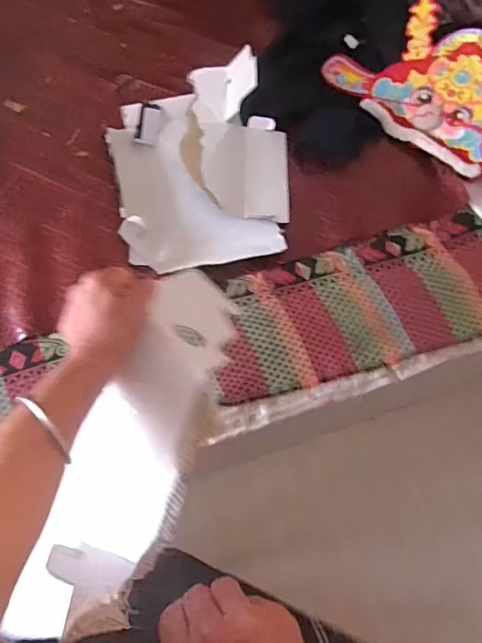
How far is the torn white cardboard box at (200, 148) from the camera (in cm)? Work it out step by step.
Opposite edges: (197, 69), (197, 268)
True size ~ 35.0 cm
Size in the image = 268 - 69 = 199 px
Focal length ~ 490 px
Distance from the camera = focal length * true size / size in the image = 490 * 35.0 / 199 = 86.2 cm
